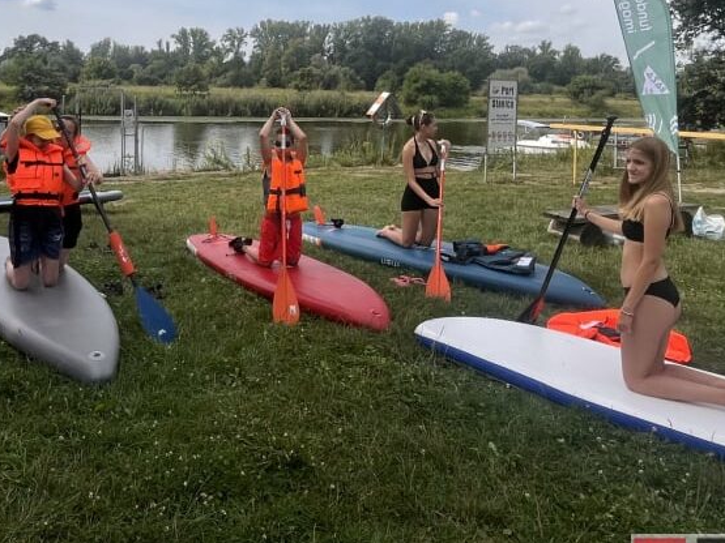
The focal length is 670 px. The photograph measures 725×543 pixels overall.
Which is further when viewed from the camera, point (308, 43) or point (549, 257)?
point (308, 43)

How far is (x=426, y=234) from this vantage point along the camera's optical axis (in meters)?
6.93

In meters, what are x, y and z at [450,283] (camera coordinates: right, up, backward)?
(0.73, -0.10, -6.07)

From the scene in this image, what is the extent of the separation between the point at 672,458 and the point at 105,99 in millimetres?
28708

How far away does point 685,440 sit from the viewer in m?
3.49

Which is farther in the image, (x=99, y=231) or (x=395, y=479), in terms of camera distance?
(x=99, y=231)

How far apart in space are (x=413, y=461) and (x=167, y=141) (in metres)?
24.4

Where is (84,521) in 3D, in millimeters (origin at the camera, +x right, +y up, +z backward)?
(-1083, -973, -2534)

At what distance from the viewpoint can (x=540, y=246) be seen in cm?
772

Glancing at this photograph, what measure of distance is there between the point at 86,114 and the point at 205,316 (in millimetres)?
28852

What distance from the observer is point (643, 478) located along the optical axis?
127 inches

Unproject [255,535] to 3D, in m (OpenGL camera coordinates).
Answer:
(-0.42, -1.01, -2.59)

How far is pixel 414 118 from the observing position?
6.87 metres

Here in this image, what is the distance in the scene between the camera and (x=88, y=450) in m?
2.97

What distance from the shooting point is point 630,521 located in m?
2.92

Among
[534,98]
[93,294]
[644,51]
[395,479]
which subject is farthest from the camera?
[534,98]

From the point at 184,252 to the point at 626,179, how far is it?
4.25 meters

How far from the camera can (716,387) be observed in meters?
3.78

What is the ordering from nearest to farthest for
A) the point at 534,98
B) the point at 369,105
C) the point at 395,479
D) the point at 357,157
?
the point at 395,479 → the point at 357,157 → the point at 369,105 → the point at 534,98

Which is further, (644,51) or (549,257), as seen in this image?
(644,51)

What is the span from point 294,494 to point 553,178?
42.2ft

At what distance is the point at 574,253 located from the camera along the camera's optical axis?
746 centimetres

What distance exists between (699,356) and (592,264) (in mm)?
2335
